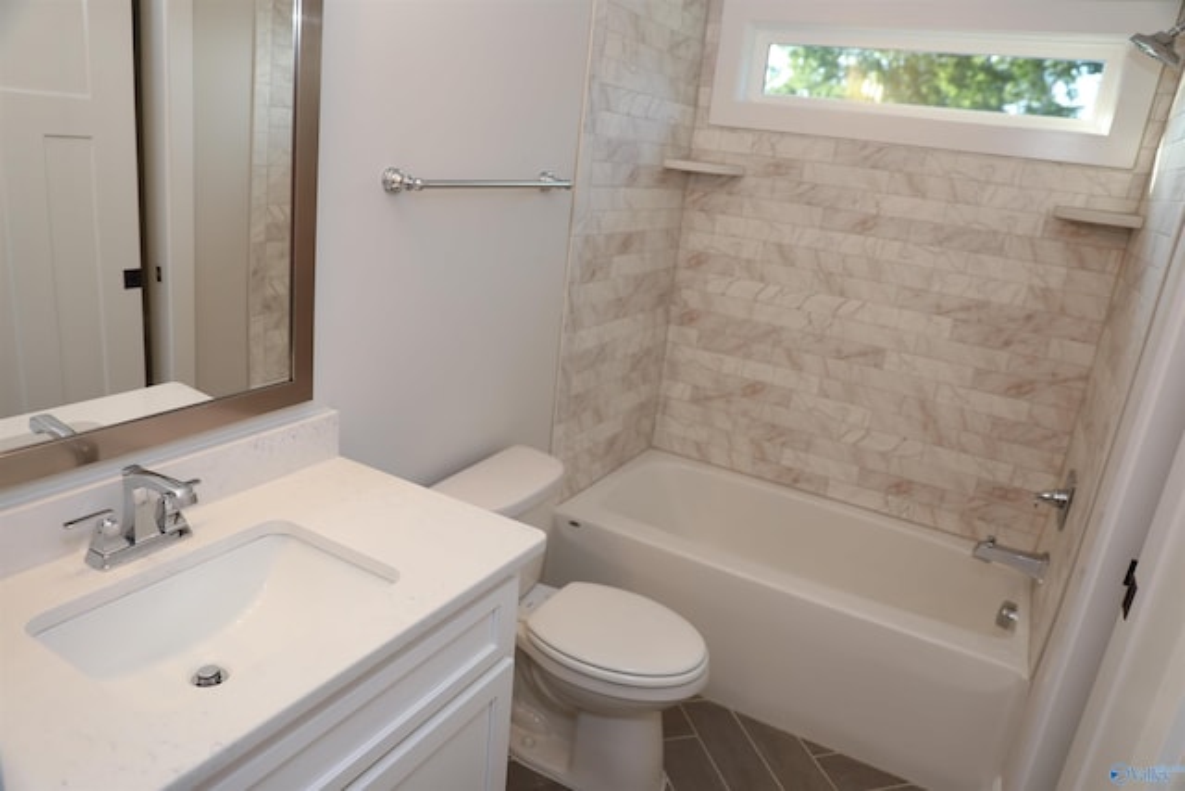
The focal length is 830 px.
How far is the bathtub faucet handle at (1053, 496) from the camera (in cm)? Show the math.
Edge pixels: (1037, 501), (1076, 472)
Real size ≈ 12.6 cm
Size in the image = √((1076 − 1037)² + (501 − 472)²) = 49 px
Depth = focal length × real size / size in the image = 830 × 12.6 / 49 = 213.4 cm
